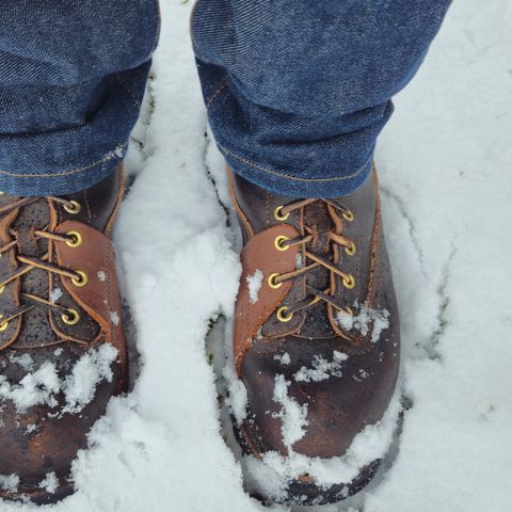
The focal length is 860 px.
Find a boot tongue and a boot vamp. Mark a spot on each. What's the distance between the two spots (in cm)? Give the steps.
Boot tongue: at (35, 275), depth: about 59.5 cm
Boot vamp: at (318, 392), depth: about 59.1 cm
Difference across the image: about 21.1 cm
Depth difference = 59.5 - 59.1 = 0.4 cm
Straight-line distance = sqrt(difference across the image^2 + depth difference^2) = sqrt(21.1^2 + 0.4^2) = 21.1 cm
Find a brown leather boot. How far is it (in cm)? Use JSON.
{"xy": [314, 326], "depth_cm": 60.2}
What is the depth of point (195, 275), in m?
0.66
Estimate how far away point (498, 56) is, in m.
0.79
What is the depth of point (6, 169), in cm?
56.6
